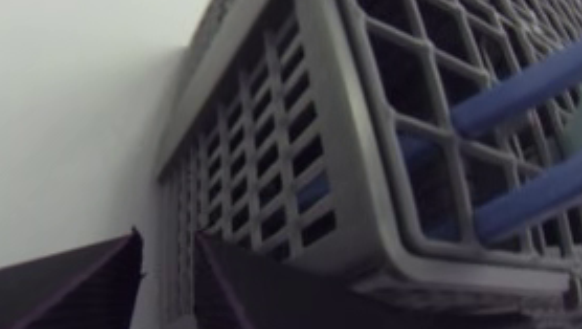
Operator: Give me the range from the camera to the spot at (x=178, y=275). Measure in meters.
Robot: The depth is 0.138 m.
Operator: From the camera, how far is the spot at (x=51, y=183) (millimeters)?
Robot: 153 mm from the camera.
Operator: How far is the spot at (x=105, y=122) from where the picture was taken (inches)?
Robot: 6.9 in.
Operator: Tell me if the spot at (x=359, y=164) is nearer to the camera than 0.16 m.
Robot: yes
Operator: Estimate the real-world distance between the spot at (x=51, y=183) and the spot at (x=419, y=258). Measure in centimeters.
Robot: Around 13.2 cm.
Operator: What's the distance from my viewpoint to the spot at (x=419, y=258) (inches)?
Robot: Roughly 2.9 in.
